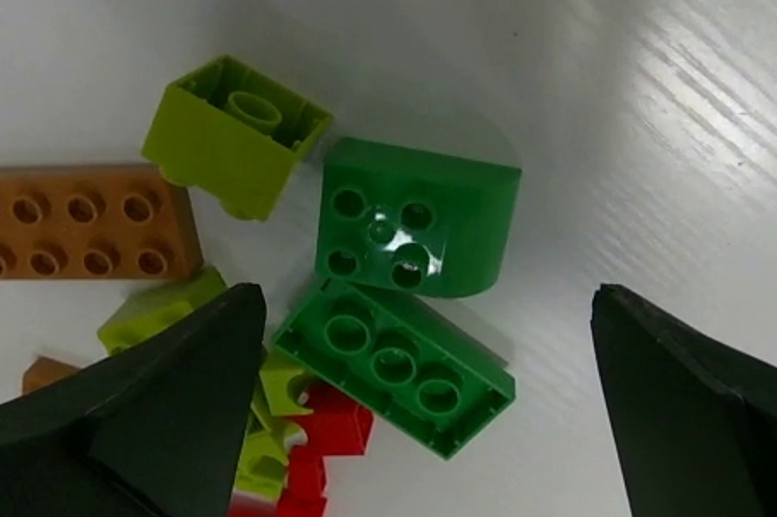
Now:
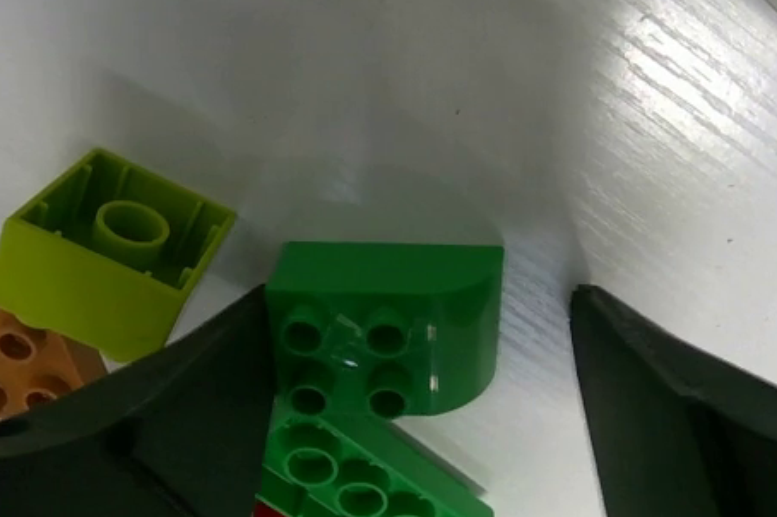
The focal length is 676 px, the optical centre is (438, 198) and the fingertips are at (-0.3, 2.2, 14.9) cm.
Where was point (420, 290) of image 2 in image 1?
[446, 182]
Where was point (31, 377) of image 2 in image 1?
[143, 240]
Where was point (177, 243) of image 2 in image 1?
[289, 126]
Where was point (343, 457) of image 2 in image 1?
[377, 328]
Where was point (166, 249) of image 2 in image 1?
[280, 128]
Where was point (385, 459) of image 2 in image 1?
[415, 327]
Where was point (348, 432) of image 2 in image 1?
[379, 300]
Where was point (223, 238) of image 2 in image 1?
[323, 128]
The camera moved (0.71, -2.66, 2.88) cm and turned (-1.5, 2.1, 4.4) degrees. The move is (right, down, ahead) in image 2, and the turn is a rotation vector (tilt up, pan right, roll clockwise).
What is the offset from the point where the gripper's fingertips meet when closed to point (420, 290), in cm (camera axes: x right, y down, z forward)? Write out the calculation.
Same point in image 1: (446, 182)
Lens distortion: small
Without the rotation = (446, 182) rotated by (1.5, -2.1, -4.4) degrees = (419, 165)
Disparity in y = 165 − 290 = -125 px
Pixels from centre = 165 − 198 = -33 px
Depth = (focal length × move down − pixels from centre × move ahead) / disparity = (676 × (-2.66) − (-33) × 2.88) / (-125) = (-1798.16 − (-95.04)) / (-125) = -1703.12 / (-125) = 13.6 cm
Right of the camera = (x − centre x) × depth / focal length = (420 − 438) × 13.6 / 676 = -0.4 cm
Down from the camera = (y − centre y) × depth / focal length = (290 − 198) × 13.6 / 676 = 1.9 cm
From the fingertips = (right, down, depth) − fingertips = (-0.4, 1.9, 13.6) − (-0.3, 2.2, 14.9) = (-0.1, -0.3, -1.3) cm
If I closed now, would that point be between the fingertips? maybe
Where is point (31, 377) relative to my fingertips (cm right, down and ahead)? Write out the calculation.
Same point in image 1: (143, 240)
Lens distortion: small
Without the rotation = (143, 240) rotated by (1.5, -2.1, -4.4) degrees = (117, 247)
Disparity in y = 247 − 377 = -130 px
Pixels from centre = 247 − 198 = 49 px
Depth = (focal length × move down − pixels from centre × move ahead) / disparity = (676 × (-2.66) − 49 × 2.88) / (-130) = (-1798.16 − 141.12) / (-130) = -1939.28 / (-130) = 14.9 cm
Right of the camera = (x − centre x) × depth / focal length = (31 − 438) × 14.9 / 676 = -9.0 cm
Down from the camera = (y − centre y) × depth / focal length = (377 − 198) × 14.9 / 676 = 3.9 cm
From the fingertips = (right, down, depth) − fingertips = (-9.0, 3.9, 14.9) − (-0.3, 2.2, 14.9) = (-8.7, 1.7, 0.0) cm
If I closed now, would that point be between the fingertips? no
